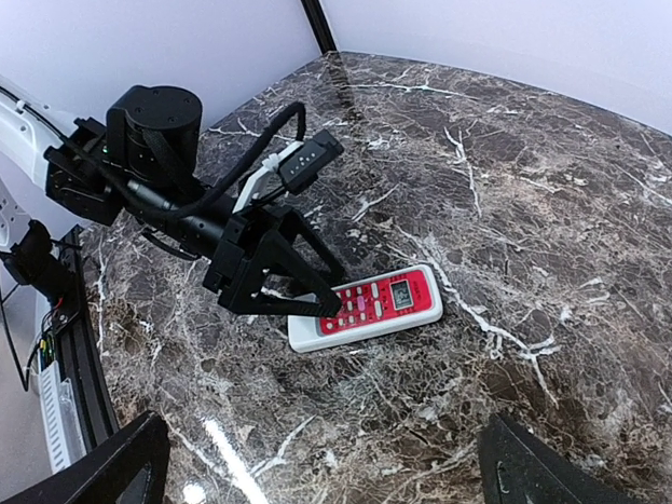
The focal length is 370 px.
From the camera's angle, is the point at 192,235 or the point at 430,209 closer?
the point at 192,235

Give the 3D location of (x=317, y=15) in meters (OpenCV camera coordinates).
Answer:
(-0.040, -0.570, 0.769)

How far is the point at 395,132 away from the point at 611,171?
287 mm

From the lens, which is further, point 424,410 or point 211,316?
point 211,316

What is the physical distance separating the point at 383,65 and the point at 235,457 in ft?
2.236

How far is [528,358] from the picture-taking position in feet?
0.820

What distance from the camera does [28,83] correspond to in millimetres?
472

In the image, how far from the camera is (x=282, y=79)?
82.2cm

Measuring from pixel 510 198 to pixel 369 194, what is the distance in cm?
15.9

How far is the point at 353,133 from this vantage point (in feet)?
1.700

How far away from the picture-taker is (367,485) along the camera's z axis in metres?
0.228

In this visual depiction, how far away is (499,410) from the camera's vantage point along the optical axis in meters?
0.233

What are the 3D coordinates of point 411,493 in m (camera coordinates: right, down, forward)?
(0.053, 0.167, 0.215)

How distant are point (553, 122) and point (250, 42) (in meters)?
0.651

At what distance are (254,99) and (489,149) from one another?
20.83 inches

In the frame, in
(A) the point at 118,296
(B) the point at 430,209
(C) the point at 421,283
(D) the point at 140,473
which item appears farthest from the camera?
(A) the point at 118,296

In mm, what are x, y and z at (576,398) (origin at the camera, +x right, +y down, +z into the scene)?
(176, 106, 216)

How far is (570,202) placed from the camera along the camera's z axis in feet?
1.065

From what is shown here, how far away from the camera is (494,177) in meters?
0.379

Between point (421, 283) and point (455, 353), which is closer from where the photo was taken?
point (455, 353)

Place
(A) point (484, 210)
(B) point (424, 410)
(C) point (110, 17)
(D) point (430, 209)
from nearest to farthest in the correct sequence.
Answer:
(B) point (424, 410), (A) point (484, 210), (D) point (430, 209), (C) point (110, 17)

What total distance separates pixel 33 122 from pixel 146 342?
267 millimetres

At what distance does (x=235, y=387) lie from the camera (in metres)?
0.313
